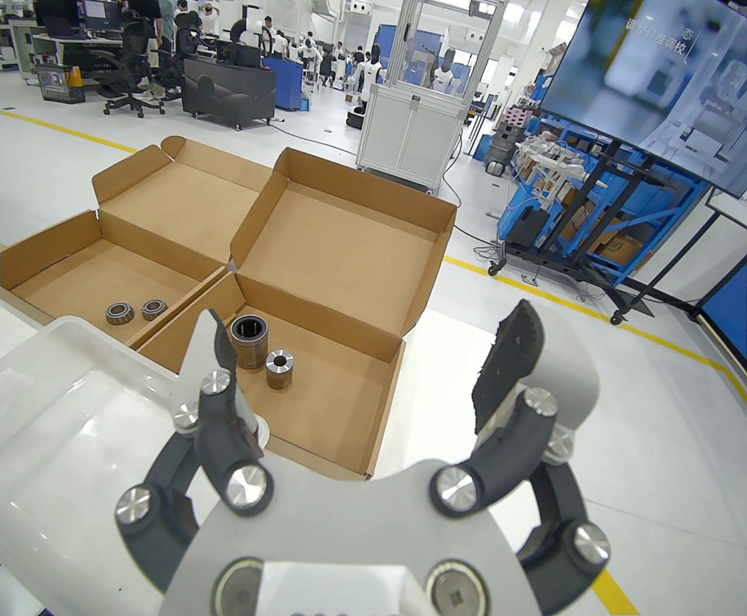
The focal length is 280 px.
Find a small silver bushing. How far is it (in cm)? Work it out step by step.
Location: (247, 330)
Edge pixels: (248, 315), (248, 368)
Apparent span = 368 - 315 = 53 px
Physical span: about 8.1 cm
Depth = focal length * physical span / apparent span = 280 * 8.1 / 53 = 42.8 cm
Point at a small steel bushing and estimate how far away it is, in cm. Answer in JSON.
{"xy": [120, 313], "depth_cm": 42.9}
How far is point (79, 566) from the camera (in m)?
0.238
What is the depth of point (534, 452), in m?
0.067
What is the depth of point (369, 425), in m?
0.408
